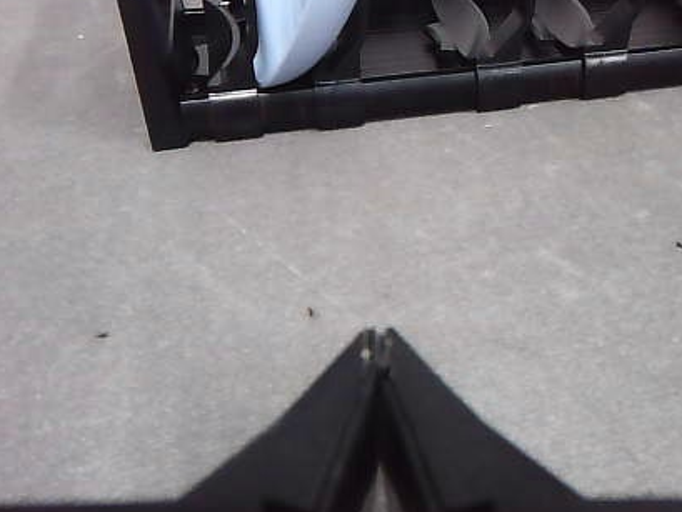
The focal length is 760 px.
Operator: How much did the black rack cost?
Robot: Can't tell from the photo.
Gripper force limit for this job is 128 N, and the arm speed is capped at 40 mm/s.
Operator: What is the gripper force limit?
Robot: 128 N.
Operator: Can you tell if the black plate rack near (499, 50) is closer to the camera than the spot at (260, 217)?
Robot: no
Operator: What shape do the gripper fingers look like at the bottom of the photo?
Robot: Tapered, narrowing to a point.
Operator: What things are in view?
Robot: A black rack, a pale blue-white item in it, a grey surface, small dark specks and dark gripper fingers.
Operator: Which sits in front relative to the camera, the spot at (596, 381) or the spot at (604, 105)?
Robot: the spot at (596, 381)
